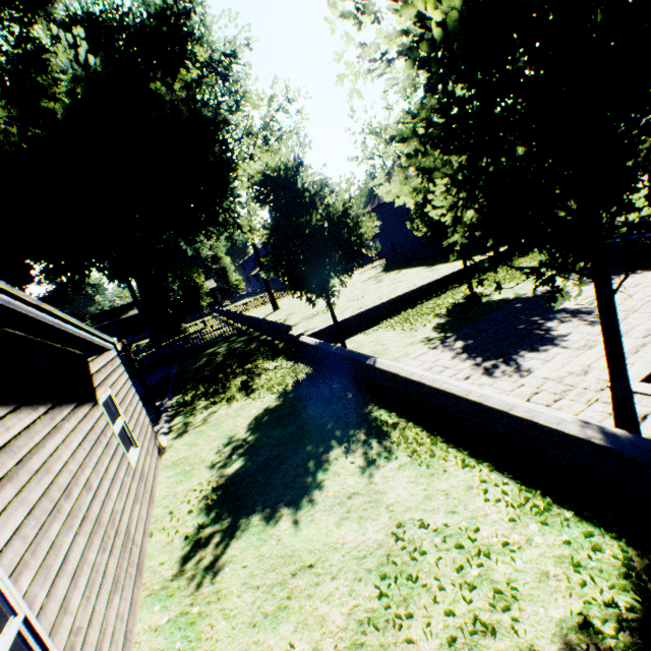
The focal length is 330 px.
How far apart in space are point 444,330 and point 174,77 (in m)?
30.7

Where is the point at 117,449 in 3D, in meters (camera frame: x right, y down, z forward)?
(-4.00, 2.38, 6.27)

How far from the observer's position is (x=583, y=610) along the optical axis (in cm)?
302

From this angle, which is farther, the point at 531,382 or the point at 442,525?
the point at 531,382

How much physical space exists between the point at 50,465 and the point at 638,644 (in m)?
6.21

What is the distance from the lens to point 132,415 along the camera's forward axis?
8.08 m

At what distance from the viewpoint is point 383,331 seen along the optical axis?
539 inches

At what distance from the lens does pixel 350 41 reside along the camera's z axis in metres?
4.57

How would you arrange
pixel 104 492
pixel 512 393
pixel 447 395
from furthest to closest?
1. pixel 512 393
2. pixel 447 395
3. pixel 104 492

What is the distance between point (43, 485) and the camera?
373cm

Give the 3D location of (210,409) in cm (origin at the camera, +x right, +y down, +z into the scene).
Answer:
(-408, 297, 1151)

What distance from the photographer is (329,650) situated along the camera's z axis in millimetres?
3383

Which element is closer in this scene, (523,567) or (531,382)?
(523,567)

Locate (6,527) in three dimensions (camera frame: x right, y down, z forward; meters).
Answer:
(-2.94, 1.86, 3.00)

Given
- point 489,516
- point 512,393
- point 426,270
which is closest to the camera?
point 489,516

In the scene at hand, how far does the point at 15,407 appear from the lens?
3.84 metres

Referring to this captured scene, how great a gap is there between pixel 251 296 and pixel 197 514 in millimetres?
67993

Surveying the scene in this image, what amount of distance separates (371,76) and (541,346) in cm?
703

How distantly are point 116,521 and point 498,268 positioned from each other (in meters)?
18.9

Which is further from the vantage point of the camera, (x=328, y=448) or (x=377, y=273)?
(x=377, y=273)

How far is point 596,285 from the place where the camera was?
164 inches

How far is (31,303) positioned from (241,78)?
35.1 metres

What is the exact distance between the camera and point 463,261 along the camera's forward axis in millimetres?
14914
